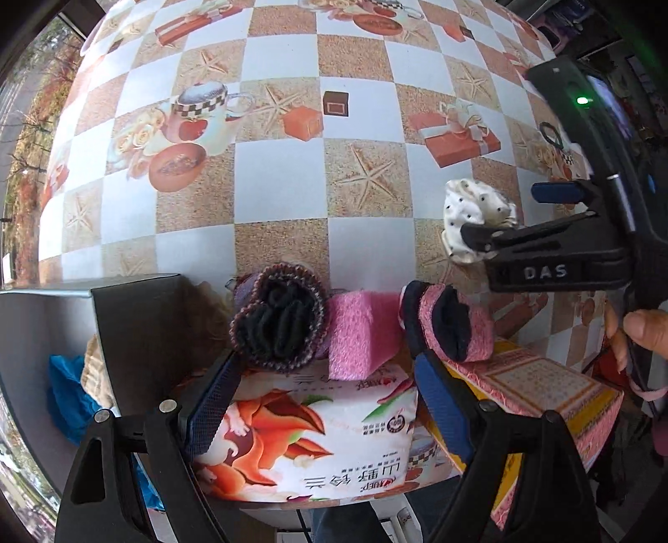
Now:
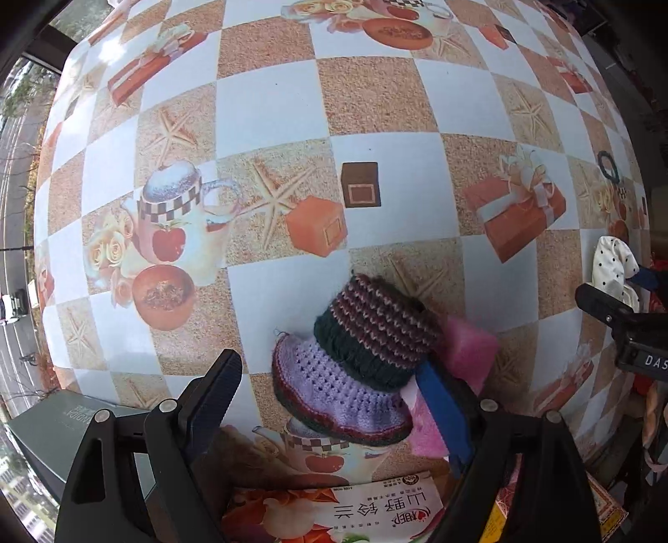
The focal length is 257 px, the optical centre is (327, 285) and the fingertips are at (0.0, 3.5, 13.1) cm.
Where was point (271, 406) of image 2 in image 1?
[247, 255]
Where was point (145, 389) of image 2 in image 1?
[132, 255]
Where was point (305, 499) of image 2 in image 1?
[265, 372]
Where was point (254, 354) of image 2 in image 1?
[242, 206]
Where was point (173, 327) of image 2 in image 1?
[179, 188]
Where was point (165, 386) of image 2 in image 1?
[154, 246]
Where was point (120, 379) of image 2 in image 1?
[110, 250]
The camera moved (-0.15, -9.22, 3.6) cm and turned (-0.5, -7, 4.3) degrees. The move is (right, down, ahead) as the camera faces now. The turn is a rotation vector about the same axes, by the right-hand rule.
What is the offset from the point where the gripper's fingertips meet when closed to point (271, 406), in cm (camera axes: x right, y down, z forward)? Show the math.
Same point in image 1: (247, 255)
Lens distortion: too large to triangulate
Depth by eye ≈ 14.3 cm
Right of the camera ≈ -3.5 cm
Down from the camera ≈ 7.4 cm
From the fingertips = (right, down, depth) − fingertips = (-3.5, 7.4, 14.3) − (0.0, 3.5, 13.1) = (-3.5, 3.9, 1.2) cm
Would the fingertips close on that exact spot? no
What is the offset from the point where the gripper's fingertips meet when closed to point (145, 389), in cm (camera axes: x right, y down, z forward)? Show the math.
Same point in image 1: (132, 255)
Lens distortion: too large to triangulate
Depth by eye ≈ 14.3 cm
Right of the camera ≈ -13.5 cm
Down from the camera ≈ 7.7 cm
From the fingertips = (right, down, depth) − fingertips = (-13.5, 7.7, 14.3) − (0.0, 3.5, 13.1) = (-13.5, 4.2, 1.2) cm
Would the fingertips close on that exact spot? no
